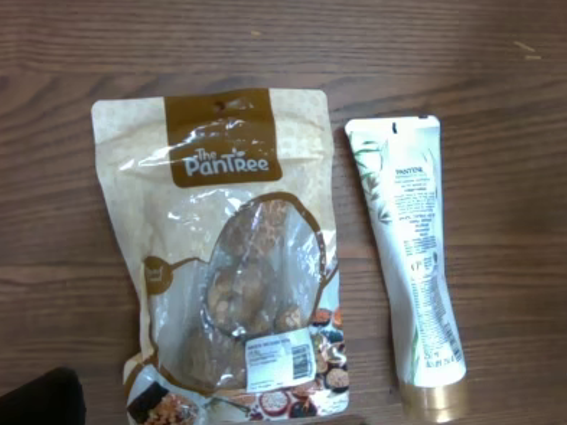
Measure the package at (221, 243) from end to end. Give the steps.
Physical size ≈ 21.6 cm
Edges: (209, 95), (237, 419)
Apparent size = √((237 - 209)² + (419 - 95)²) = 325 px
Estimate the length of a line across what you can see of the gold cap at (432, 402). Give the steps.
Physical size ≈ 4.3 cm
Edges: (402, 404), (466, 400)
Apparent size = √((466 - 402)² + (404 - 400)²) = 64 px
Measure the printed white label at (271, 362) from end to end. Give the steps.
Physical size ≈ 4.6 cm
Edges: (247, 367), (313, 354)
Apparent size = √((313 - 247)² + (367 - 354)²) = 67 px
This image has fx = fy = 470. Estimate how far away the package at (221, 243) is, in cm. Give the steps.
Distance = focal length · physical size / apparent size = 470 · 21.6 / 325 = 31.2 cm
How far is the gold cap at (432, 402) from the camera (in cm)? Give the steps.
Distance = focal length · physical size / apparent size = 470 · 4.3 / 64 = 31.6 cm
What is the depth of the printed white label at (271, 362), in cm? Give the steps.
Distance = focal length · physical size / apparent size = 470 · 4.6 / 67 = 32.3 cm
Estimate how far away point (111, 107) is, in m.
0.294
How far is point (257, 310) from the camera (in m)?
0.311
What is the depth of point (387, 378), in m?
0.356
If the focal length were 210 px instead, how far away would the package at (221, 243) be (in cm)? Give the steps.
Distance = focal length · physical size / apparent size = 210 · 21.6 / 325 = 14.0 cm
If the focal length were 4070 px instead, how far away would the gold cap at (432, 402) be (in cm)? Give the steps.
Distance = focal length · physical size / apparent size = 4070 · 4.3 / 64 = 273.5 cm
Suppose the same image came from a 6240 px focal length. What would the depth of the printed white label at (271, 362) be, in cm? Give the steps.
Distance = focal length · physical size / apparent size = 6240 · 4.6 / 67 = 428.4 cm
